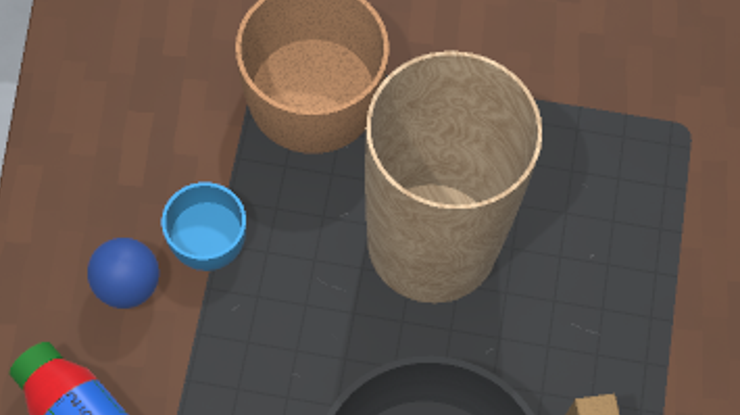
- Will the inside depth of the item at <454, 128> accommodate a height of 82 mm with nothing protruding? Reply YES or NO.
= YES
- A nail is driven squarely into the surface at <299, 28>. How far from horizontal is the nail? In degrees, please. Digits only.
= 6
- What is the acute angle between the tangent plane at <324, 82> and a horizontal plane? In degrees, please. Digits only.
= 0
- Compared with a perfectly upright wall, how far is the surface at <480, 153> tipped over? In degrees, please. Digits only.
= 2
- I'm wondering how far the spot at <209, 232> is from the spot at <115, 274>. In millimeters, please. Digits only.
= 76
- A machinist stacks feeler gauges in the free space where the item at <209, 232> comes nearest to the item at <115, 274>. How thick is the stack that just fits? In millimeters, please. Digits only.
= 11
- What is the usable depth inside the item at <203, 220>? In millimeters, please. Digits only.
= 21
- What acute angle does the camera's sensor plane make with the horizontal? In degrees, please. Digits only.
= 24
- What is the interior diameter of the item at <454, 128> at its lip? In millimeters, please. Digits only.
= 88
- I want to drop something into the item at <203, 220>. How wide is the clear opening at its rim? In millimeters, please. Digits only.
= 47
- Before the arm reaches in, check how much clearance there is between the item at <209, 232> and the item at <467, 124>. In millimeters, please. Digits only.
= 74
